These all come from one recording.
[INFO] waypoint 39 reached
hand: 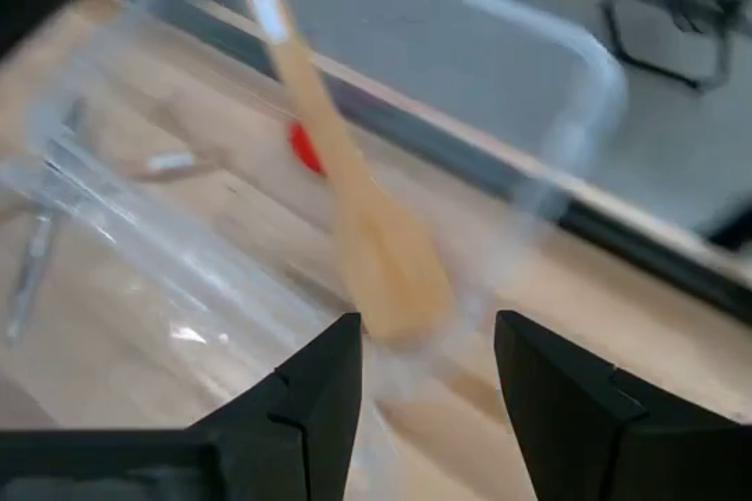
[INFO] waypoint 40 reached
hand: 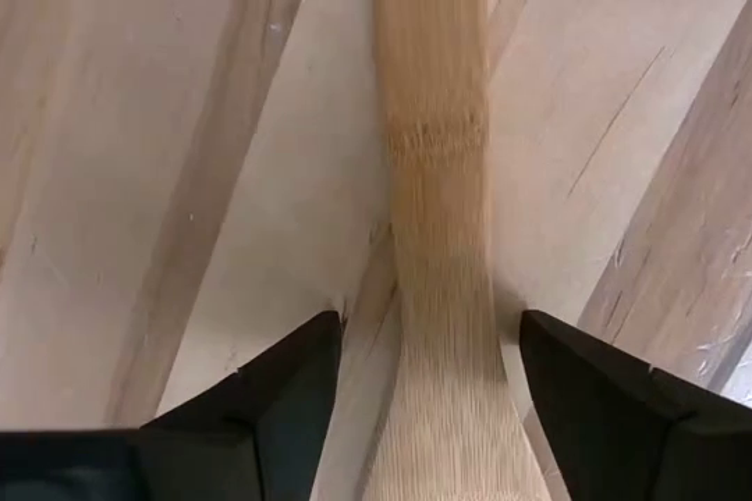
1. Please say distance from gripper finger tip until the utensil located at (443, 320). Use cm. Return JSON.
{"estimate_cm": 0.6}
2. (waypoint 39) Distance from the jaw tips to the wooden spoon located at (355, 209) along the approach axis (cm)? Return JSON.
{"estimate_cm": 17.4}
